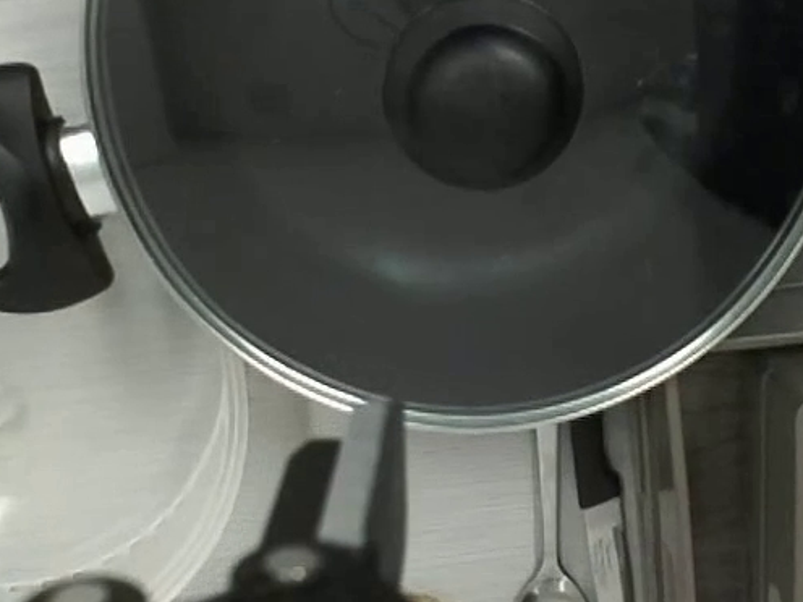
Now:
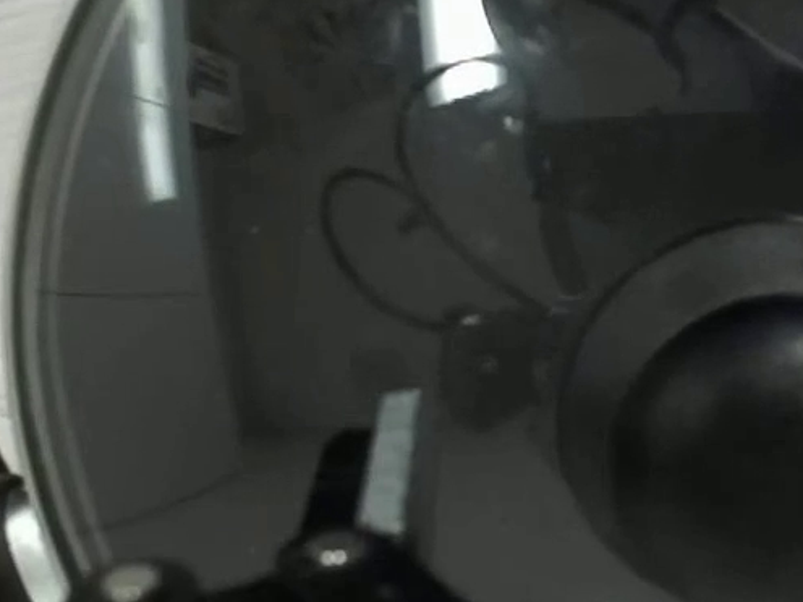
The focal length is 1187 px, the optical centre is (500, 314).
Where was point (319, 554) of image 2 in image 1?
on the gripper
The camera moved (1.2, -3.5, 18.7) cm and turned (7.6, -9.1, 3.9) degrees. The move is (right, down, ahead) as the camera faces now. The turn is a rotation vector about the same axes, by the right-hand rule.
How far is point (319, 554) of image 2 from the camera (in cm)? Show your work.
Same point in image 1: it moves with the camera, so can't triangulate
Depth: about 11.8 cm
